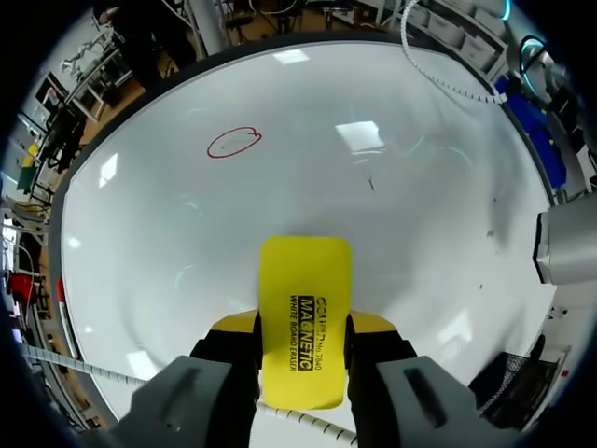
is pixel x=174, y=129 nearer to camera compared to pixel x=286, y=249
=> no
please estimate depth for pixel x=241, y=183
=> 14.0 centimeters
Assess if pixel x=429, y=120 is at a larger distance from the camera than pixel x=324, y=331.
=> yes
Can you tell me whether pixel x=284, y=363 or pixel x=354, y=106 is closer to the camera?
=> pixel x=284, y=363
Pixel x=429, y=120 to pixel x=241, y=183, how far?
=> 20.4 centimeters
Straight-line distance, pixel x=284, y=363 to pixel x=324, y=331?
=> 2.7 centimeters
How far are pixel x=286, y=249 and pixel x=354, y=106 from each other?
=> 15.2 centimeters
